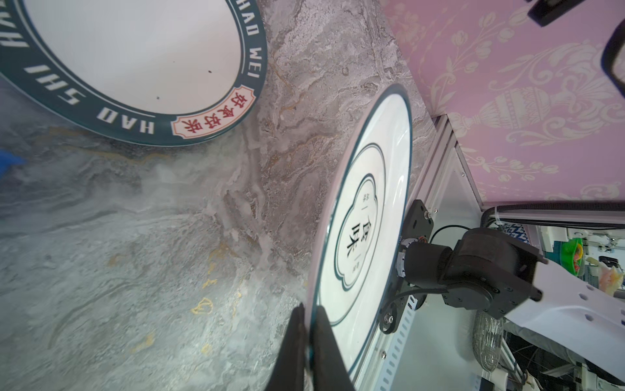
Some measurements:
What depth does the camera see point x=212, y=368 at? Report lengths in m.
0.192
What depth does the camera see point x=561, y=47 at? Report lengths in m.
0.324
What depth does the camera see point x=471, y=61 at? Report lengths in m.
0.392
